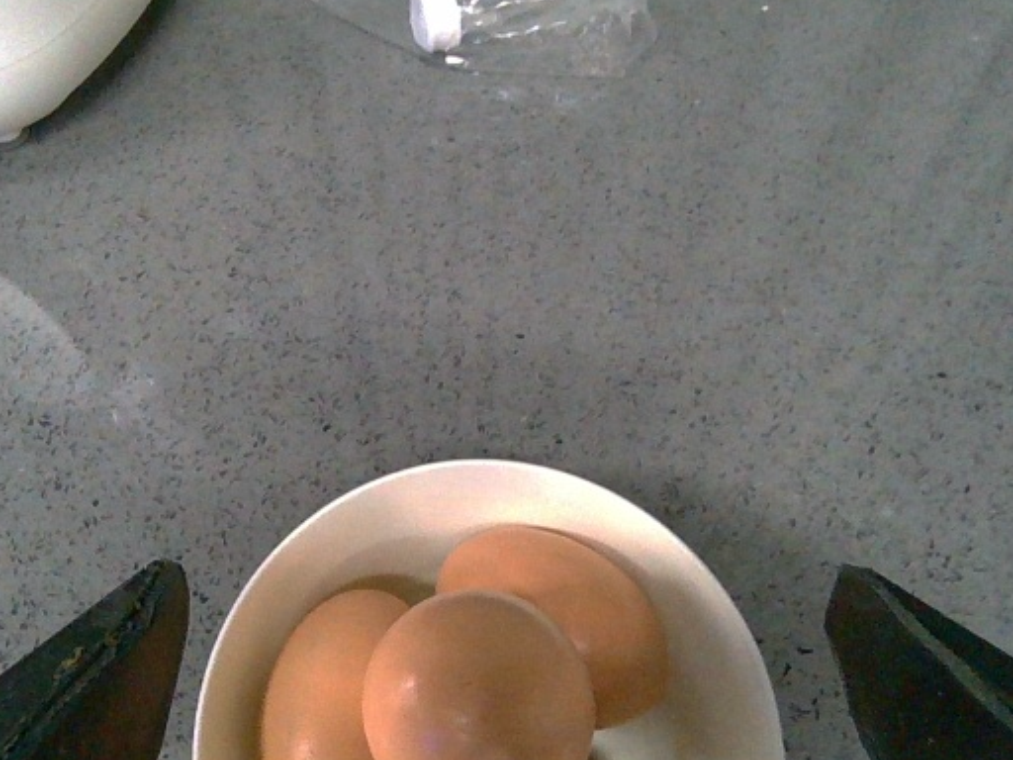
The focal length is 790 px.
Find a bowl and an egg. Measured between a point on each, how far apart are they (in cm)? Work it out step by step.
Bowl: pixel (697, 759), depth ~ 17.3 cm
Egg: pixel (547, 569), depth ~ 17.8 cm
Gap in the image plane ~ 5.2 cm
Depth gap = 17.8 - 17.3 = 0.5 cm
Distance = sqrt(gap in the image plane**2 + depth gap**2) = sqrt(5.2**2 + 0.5**2) = 5.2 cm
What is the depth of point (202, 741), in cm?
15.9
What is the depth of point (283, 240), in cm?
30.0
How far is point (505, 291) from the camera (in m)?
0.283
